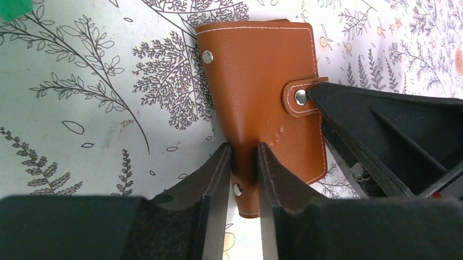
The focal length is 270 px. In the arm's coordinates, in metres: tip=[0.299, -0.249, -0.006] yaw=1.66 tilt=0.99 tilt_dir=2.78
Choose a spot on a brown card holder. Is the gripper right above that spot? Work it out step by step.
Brown card holder: pixel (262, 67)
Going straight down, the gripper lands at: (243, 148)
Gap right in the image ≈ 0.008 m
Gap up in the image ≈ 0.045 m
Image right, in the arm's axes = (cos(yaw), sin(yaw)) = (cos(1.66), sin(1.66)) = (-0.089, 0.996)
Image up, in the arm's axes = (-sin(yaw), cos(yaw)) = (-0.996, -0.089)
Move = gap right × image right + gap up × image up = 0.008 × (-0.089, 0.996) + 0.045 × (-0.996, -0.089) = (-0.046, 0.004) m
Target = tip + move = (0.299, -0.249) + (-0.046, 0.004) = (0.253, -0.245) m
Distance to move = √((-0.046)² + 0.004²) = 0.046 m
Lined up (within 0.02 m)? 0.046 ≥ 0.02, so no
